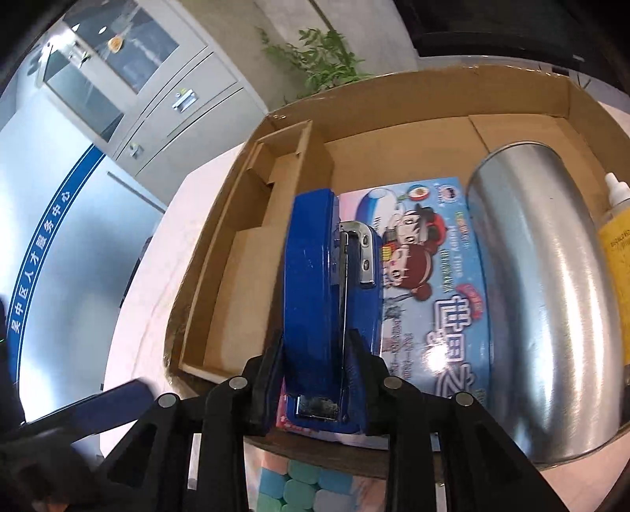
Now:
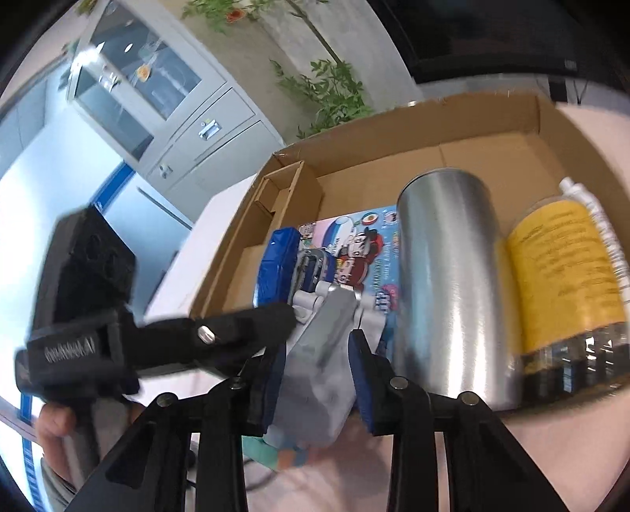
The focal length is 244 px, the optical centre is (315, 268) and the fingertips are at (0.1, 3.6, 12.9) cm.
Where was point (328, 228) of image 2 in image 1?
[360, 203]
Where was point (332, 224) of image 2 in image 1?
[364, 198]
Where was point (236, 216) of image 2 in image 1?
[224, 188]
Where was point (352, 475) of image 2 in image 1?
out of view
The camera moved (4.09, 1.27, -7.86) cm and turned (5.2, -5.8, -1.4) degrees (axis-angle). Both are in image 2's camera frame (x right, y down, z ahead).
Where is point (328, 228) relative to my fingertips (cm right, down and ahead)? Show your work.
In image 1: (360, 203)
Lens distortion: small
With the camera's turn undone = (360, 203) rotated by (-5.2, 5.8, 1.4) degrees = (386, 226)
Parallax in x = 386 - 328 = 58 px
Pixels from centre = 386 - 315 = 71 px
Depth = (focal length * move right - pixels from centre * move ahead) / parallax = (244 * 4.09 - 71 * (-7.86)) / 58 = (997.96 - (-558.06)) / 58 = 1556.02 / 58 = 26.8 cm
Right of the camera = (x - centre x) * depth / focal length = (328 - 315) * 26.8 / 244 = 1.4 cm
Down from the camera = (y - centre y) * depth / focal length = (228 - 268) * 26.8 / 244 = -4.4 cm
From the fingertips = (right, down, depth) - fingertips = (1.4, -4.4, 26.8) - (0.1, 3.6, 12.9) = (1.3, -8.0, 13.9) cm
Between the fingers? no
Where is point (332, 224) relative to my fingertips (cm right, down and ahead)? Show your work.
In image 1: (364, 198)
Lens distortion: small
With the camera's turn undone = (364, 198) rotated by (-5.2, 5.8, 1.4) degrees = (390, 221)
Parallax in x = 390 - 332 = 58 px
Pixels from centre = 390 - 315 = 75 px
Depth = (focal length * move right - pixels from centre * move ahead) / parallax = (244 * 4.09 - 75 * (-7.86)) / 58 = (997.96 - (-589.5)) / 58 = 1587.46 / 58 = 27.4 cm
Right of the camera ~ 1.9 cm
Down from the camera ~ -5.1 cm
From the fingertips = (right, down, depth) - fingertips = (1.9, -5.1, 27.4) - (0.1, 3.6, 12.9) = (1.8, -8.7, 14.5) cm
Between the fingers? no
